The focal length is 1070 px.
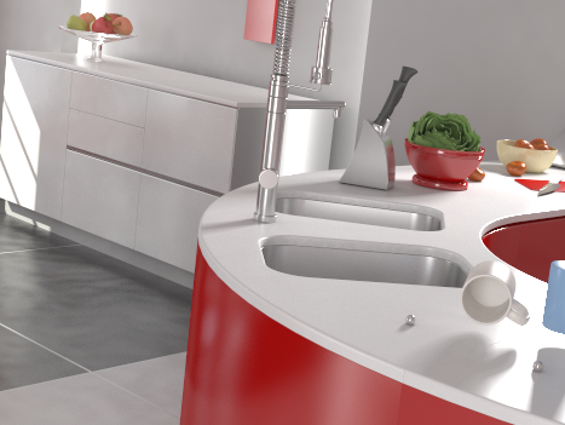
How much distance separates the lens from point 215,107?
15.2 feet

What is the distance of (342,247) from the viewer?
7.24ft

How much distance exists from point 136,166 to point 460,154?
2.49 meters

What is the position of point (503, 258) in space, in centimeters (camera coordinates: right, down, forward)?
(56, 12, 267)

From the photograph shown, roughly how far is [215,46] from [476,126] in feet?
6.11

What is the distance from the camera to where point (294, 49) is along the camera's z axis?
5224 mm

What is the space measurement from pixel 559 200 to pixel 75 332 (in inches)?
80.0

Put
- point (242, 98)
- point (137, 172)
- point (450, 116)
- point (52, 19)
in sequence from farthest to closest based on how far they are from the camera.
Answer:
point (52, 19), point (137, 172), point (242, 98), point (450, 116)

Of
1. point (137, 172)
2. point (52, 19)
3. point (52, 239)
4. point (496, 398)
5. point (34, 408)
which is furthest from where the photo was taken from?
point (52, 19)

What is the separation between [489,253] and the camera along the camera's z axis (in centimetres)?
221

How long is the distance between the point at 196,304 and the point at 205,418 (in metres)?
0.23

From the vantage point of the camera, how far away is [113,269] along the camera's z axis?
16.7 ft

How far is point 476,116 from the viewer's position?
4229mm

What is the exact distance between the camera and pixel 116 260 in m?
5.25

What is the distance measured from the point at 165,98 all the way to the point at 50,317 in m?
1.13

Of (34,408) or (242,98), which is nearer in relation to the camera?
(34,408)

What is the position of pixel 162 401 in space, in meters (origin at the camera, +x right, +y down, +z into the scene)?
(-0.39, 0.62, 3.59)

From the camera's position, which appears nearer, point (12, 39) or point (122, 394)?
point (122, 394)

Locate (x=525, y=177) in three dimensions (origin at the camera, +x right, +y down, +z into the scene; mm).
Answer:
(767, -110, 3331)

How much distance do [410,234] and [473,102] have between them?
2034 mm

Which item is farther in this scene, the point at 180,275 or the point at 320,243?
the point at 180,275

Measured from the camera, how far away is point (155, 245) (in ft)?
16.4

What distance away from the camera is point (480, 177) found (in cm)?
313
